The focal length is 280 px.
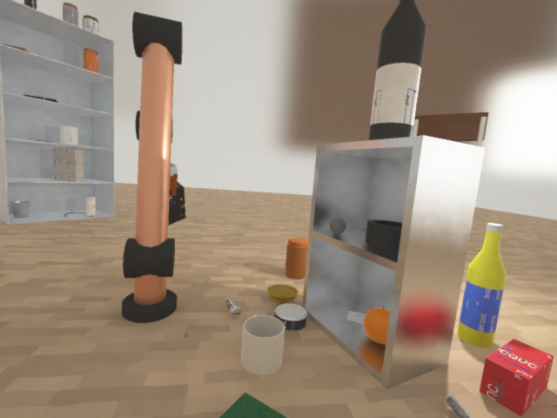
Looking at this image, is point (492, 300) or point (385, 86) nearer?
point (385, 86)

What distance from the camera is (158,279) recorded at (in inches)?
27.48

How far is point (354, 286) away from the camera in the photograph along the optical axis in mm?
842

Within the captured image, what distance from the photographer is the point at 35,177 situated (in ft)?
5.83

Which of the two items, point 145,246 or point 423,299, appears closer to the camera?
point 423,299

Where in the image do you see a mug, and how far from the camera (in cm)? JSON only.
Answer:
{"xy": [262, 349], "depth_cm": 52.4}

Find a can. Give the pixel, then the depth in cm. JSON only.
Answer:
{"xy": [291, 316], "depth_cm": 68.9}

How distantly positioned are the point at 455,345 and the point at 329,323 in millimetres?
310

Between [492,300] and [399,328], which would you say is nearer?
[399,328]

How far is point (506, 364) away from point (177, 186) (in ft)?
3.49

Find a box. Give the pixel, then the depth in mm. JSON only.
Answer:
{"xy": [516, 375], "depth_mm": 485}

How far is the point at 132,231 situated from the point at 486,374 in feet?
5.21

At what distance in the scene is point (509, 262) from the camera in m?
1.50

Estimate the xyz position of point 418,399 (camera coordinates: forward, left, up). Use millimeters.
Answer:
(502, -253, -344)

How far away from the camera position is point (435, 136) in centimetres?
187.0

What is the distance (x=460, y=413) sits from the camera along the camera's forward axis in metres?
0.45

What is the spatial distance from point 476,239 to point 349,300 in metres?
1.76

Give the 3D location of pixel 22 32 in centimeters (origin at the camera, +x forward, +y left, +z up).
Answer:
(163.9, 151.5, 104.2)

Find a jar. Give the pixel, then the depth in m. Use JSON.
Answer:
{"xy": [296, 258], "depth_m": 1.009}

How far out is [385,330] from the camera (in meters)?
0.60

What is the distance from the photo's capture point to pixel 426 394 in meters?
0.52
